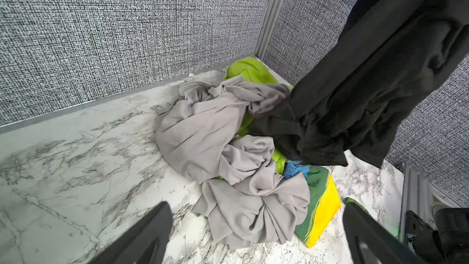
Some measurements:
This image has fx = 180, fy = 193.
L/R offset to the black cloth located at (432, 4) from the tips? right 206 mm
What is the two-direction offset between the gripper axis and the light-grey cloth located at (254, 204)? left 1 mm / down 224 mm
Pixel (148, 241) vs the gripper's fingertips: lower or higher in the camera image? lower
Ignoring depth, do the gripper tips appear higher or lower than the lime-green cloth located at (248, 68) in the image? lower
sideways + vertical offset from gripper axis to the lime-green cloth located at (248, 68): left 14 mm / down 42 mm
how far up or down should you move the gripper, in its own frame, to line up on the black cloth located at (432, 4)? up 95 mm
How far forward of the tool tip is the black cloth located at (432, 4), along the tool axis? 171 mm
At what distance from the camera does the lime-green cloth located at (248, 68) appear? 497 mm
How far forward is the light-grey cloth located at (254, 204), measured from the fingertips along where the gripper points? 172 mm
